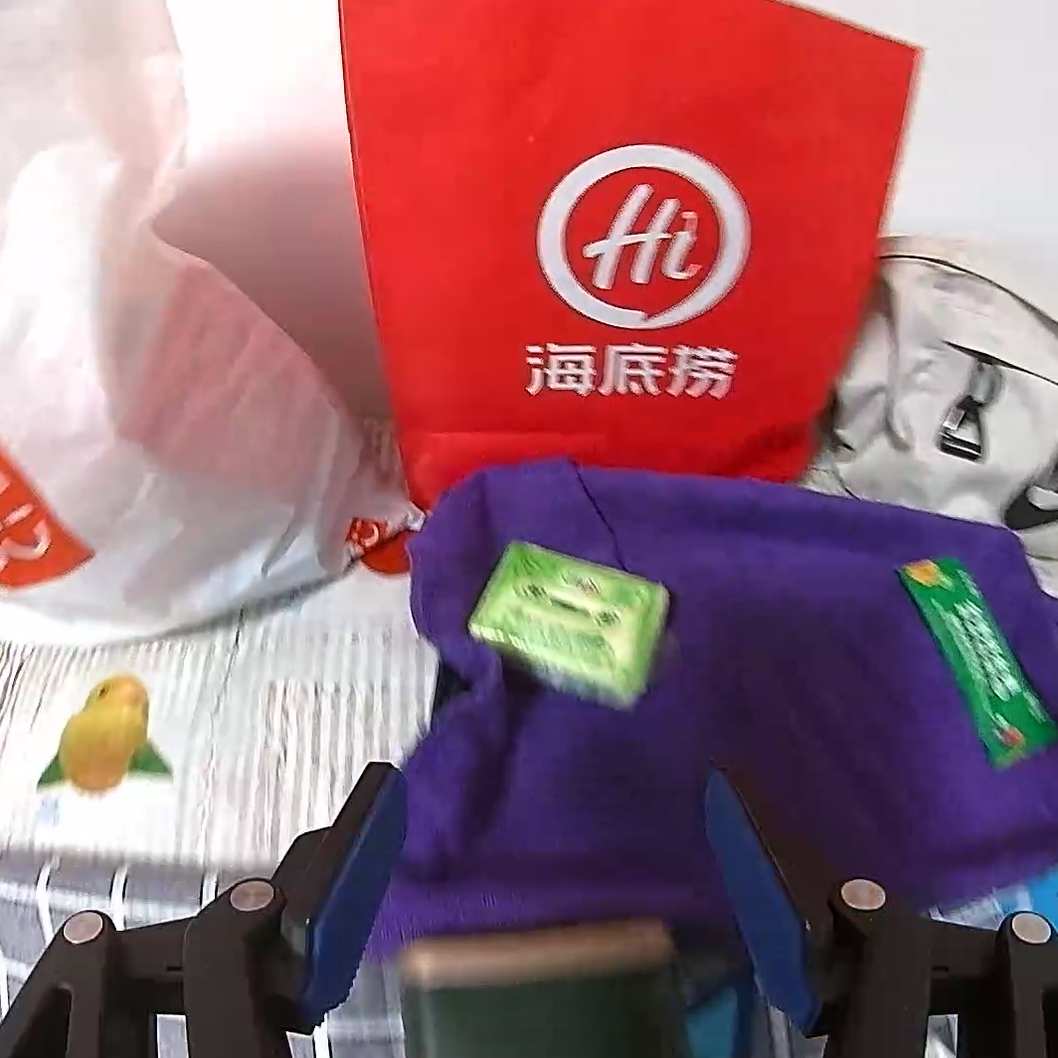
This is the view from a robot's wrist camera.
Find the true width of the green sachet at <586, 625>.
A) 3.0 inches B) 7.7 inches C) 4.8 inches
A)
Length of the straight line joining the red paper bag at <624, 186> and the white Miniso plastic bag at <132, 455>?
A) 8.0 inches B) 5.6 inches
A)
What distance separates the white Miniso plastic bag at <132, 455> from the camera?
A) 3.0 inches B) 1.4 inches C) 6.5 inches
C)
Which is closest to the camera between the green sachet at <586, 625> and the red paper bag at <624, 186>?
A) the red paper bag B) the green sachet
A)
